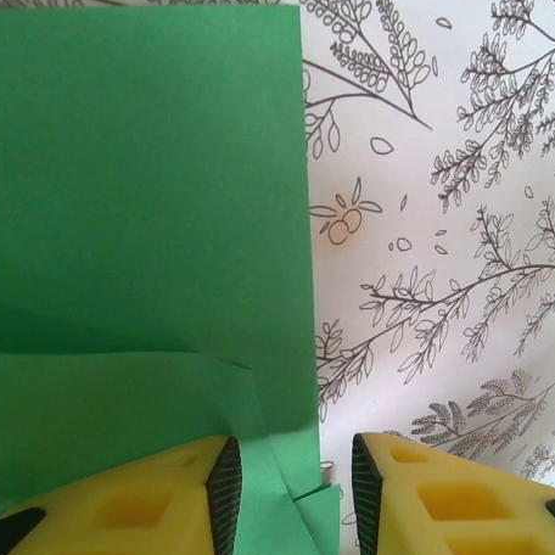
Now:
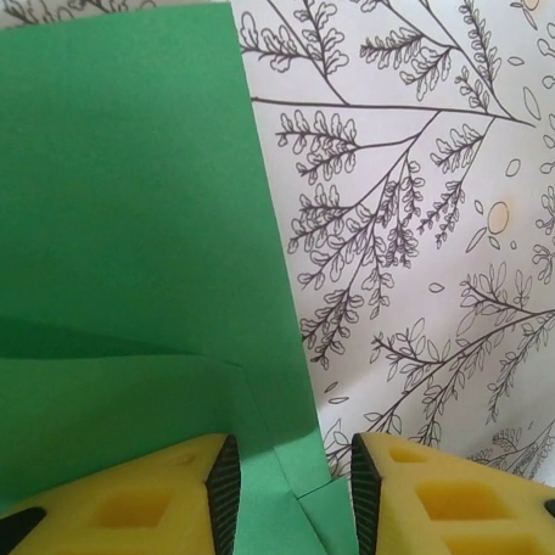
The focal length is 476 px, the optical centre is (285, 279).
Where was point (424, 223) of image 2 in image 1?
[541, 125]
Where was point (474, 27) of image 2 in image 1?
out of view
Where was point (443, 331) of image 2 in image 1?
[520, 238]
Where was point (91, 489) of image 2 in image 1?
on the gripper
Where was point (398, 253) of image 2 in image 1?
[519, 140]
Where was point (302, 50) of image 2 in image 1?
out of view
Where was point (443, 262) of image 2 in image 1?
[539, 173]
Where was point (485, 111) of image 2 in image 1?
out of view
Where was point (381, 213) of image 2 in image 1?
[522, 94]
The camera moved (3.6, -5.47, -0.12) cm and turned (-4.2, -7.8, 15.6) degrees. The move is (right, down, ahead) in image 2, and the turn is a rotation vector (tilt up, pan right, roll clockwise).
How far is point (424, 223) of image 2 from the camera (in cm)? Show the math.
In image 1: (541, 125)
Lens distortion: small
With the camera's turn undone = (541, 125) rotated by (4.2, 7.8, -15.6) degrees = (577, -10)
Parallax in y = -10 - 223 = -233 px
Pixels from centre = -10 - 279 = -289 px
Depth = (focal length * move down - pixels from centre * move ahead) / parallax = (476 * (-5.47) - (-289) * (-0.12)) / (-233) = (-2603.72 - 34.68) / (-233) = -2638.4 / (-233) = 11.3 cm
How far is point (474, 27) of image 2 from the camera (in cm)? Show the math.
In image 1: out of view, so can't triangulate
Depth by eye ~ 10.8 cm
